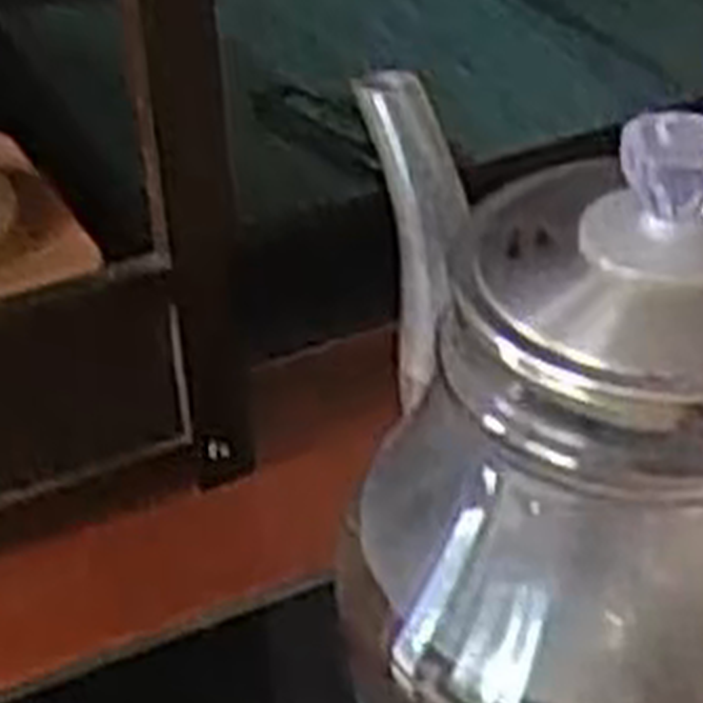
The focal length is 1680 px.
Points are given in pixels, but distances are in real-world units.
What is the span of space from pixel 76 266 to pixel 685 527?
0.204m

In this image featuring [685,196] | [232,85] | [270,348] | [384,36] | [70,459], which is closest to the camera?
[685,196]

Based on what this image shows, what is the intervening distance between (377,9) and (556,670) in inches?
16.45

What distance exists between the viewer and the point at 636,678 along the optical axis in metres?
0.359

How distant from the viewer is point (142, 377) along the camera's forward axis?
50.4 cm

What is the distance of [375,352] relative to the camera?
600 mm

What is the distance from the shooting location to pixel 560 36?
0.741 meters

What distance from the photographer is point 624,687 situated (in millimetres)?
359

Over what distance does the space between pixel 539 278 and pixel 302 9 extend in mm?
391

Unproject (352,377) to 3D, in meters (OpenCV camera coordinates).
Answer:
(0.000, 0.010, 0.603)

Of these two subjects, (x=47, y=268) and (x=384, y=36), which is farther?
(x=384, y=36)

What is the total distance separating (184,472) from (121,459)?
0.022 m

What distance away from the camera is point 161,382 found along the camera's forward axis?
51.0 cm

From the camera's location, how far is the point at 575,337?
347 mm

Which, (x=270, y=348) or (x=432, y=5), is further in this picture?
(x=432, y=5)

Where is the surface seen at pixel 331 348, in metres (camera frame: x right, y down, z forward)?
(-0.007, -0.001, 0.599)

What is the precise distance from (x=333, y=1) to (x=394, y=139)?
0.306 m

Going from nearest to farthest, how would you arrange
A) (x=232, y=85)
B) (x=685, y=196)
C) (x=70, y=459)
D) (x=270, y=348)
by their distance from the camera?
(x=685, y=196)
(x=70, y=459)
(x=270, y=348)
(x=232, y=85)

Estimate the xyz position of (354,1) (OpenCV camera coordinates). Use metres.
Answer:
(0.002, -0.146, 0.722)

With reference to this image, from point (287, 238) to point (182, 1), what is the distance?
16.5 cm

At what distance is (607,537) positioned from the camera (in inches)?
14.50

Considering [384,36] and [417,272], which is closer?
[417,272]

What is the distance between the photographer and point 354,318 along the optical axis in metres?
0.617
